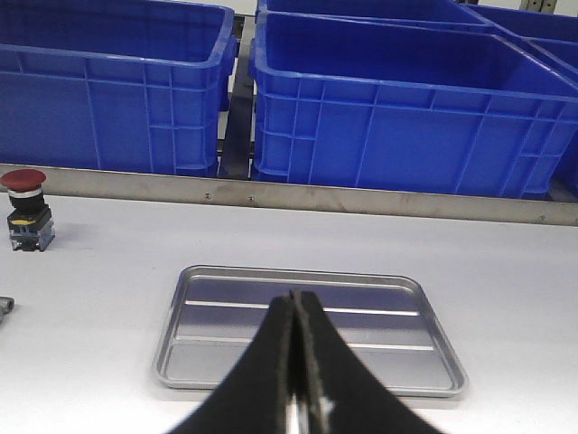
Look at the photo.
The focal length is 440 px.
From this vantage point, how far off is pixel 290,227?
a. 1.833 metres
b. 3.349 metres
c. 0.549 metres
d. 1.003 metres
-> c
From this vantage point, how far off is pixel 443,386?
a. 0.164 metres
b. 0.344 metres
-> b
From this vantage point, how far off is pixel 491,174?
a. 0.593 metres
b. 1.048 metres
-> a
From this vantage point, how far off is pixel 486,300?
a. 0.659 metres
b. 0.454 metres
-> b
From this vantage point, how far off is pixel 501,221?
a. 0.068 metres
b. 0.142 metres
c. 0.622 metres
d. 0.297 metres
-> c
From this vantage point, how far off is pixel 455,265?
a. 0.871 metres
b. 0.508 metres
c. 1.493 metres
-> b
